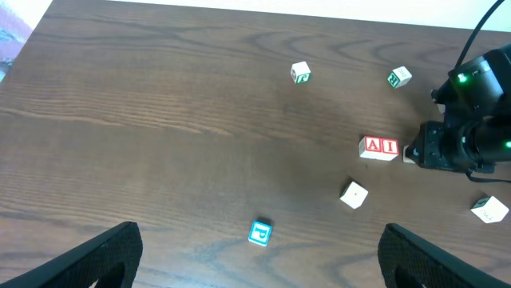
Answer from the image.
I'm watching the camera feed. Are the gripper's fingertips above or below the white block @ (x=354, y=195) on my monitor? below
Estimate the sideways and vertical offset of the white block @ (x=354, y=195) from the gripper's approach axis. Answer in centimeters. right: 16.0 and down: 19.3
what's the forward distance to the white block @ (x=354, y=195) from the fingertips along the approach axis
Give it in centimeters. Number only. 27.8
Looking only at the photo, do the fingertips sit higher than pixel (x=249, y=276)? yes
